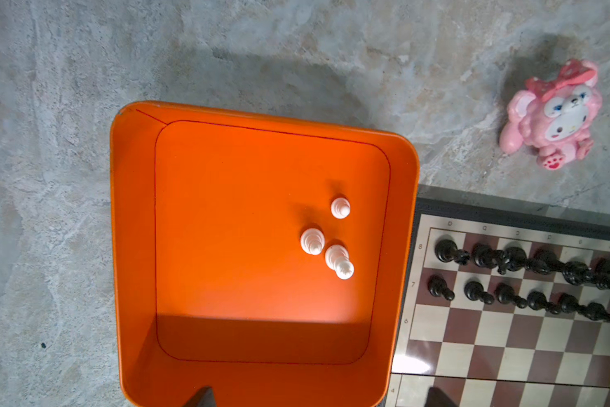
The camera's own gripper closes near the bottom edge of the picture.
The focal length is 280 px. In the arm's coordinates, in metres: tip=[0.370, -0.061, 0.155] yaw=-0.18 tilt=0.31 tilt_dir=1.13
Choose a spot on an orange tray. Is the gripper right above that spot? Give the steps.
Orange tray: at (238, 315)
Where the gripper would land: (302, 274)
Gap right in the picture ~ -0.055 m
Gap up in the picture ~ -0.031 m
Picture right, in the arm's axes = (cos(yaw), sin(yaw)) = (cos(-0.18), sin(-0.18)) = (0.984, -0.179)
Picture up, in the arm's axes = (-sin(yaw), cos(yaw)) = (0.179, 0.984)
Move = gap right * picture right + gap up * picture up = -0.055 * (0.984, -0.179) + (-0.031) * (0.179, 0.984) = (-0.060, -0.021) m
New position = tip + move = (0.370, -0.061) + (-0.060, -0.021) = (0.310, -0.082) m
Length of the move = sqrt((-0.060)**2 + (-0.021)**2) = 0.064 m
Lined up (within 0.02 m)? 0.064 >= 0.02, so no
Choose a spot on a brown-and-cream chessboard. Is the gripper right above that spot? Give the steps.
Brown-and-cream chessboard: at (548, 379)
Where the gripper would land: (302, 274)
Gap right in the picture ~ 0.233 m
Gap up in the picture ~ -0.102 m
Picture right, in the arm's axes = (cos(yaw), sin(yaw)) = (cos(-0.18), sin(-0.18)) = (0.984, -0.179)
Picture up, in the arm's axes = (-sin(yaw), cos(yaw)) = (0.179, 0.984)
Move = gap right * picture right + gap up * picture up = 0.233 * (0.984, -0.179) + (-0.102) * (0.179, 0.984) = (0.211, -0.142) m
New position = tip + move = (0.370, -0.061) + (0.211, -0.142) = (0.581, -0.203) m
Length of the move = sqrt(0.211**2 + (-0.142)**2) = 0.254 m
Lined up (within 0.02 m)? 0.254 >= 0.02, so no
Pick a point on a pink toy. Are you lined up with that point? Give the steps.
Pink toy: at (554, 111)
Where the gripper would land: (302, 274)
Gap right in the picture ~ 0.179 m
Gap up in the picture ~ 0.117 m
Picture right, in the arm's axes = (cos(yaw), sin(yaw)) = (cos(-0.18), sin(-0.18)) = (0.984, -0.179)
Picture up, in the arm's axes = (-sin(yaw), cos(yaw)) = (0.179, 0.984)
Move = gap right * picture right + gap up * picture up = 0.179 * (0.984, -0.179) + 0.117 * (0.179, 0.984) = (0.197, 0.083) m
New position = tip + move = (0.370, -0.061) + (0.197, 0.083) = (0.567, 0.022) m
Length of the move = sqrt(0.197**2 + 0.083**2) = 0.214 m
Lined up (within 0.02 m)? 0.214 >= 0.02, so no
